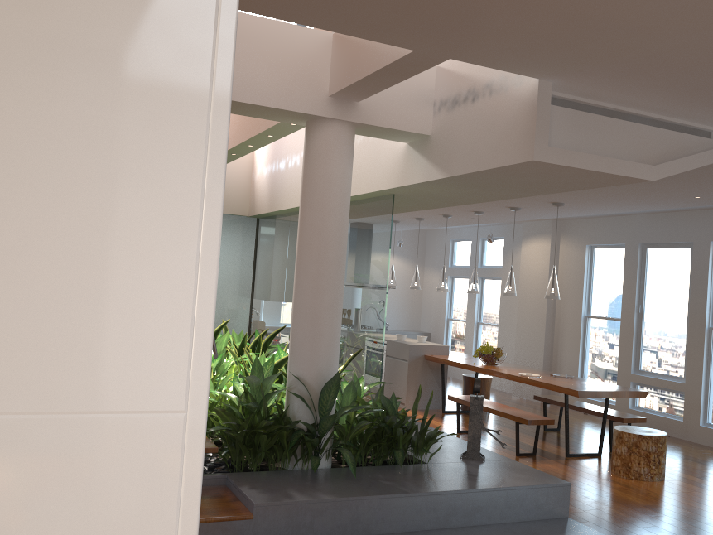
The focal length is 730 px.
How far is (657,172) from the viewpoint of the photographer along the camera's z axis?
14.1ft

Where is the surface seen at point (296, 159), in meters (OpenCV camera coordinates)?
(-0.61, -1.09, 7.42)

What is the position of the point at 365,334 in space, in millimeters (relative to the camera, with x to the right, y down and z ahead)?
(74, 549, 5978)

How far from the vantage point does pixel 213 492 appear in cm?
416

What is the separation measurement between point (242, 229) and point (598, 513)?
5.26 meters

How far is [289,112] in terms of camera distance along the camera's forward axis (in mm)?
4565

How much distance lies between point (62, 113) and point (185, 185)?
7.5 inches

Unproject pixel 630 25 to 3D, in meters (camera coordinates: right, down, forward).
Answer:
(1.15, -1.02, 3.07)

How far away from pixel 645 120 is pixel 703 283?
472cm

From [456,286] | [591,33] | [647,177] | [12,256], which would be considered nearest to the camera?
[12,256]

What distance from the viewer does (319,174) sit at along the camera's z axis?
466 centimetres

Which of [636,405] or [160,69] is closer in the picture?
[160,69]

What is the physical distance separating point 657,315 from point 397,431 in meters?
5.62

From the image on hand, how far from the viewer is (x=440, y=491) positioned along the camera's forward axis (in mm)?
4274

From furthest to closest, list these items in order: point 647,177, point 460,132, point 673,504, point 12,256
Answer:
point 673,504
point 460,132
point 647,177
point 12,256

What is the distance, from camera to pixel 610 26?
122 inches

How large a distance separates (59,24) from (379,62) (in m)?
3.10

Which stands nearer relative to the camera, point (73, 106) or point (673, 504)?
point (73, 106)

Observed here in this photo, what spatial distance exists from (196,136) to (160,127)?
0.05 m

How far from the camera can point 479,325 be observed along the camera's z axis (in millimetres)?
12673

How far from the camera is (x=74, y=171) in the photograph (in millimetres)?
1024

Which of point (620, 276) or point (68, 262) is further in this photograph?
point (620, 276)

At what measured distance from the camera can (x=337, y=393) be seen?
15.0 ft
